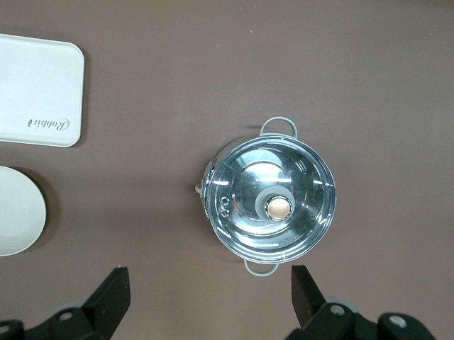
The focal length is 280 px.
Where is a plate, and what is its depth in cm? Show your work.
Position in the image: (18, 219)
Edge pixels: (23, 173), (23, 251)
Span in pixels = 251 - 173 = 78 px
Physical span ≈ 17.3 cm
Depth = focal length · physical span / span in pixels = 280 · 17.3 / 78 = 62.1 cm
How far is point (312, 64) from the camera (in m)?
0.615
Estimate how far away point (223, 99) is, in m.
0.612
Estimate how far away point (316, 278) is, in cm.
66.6
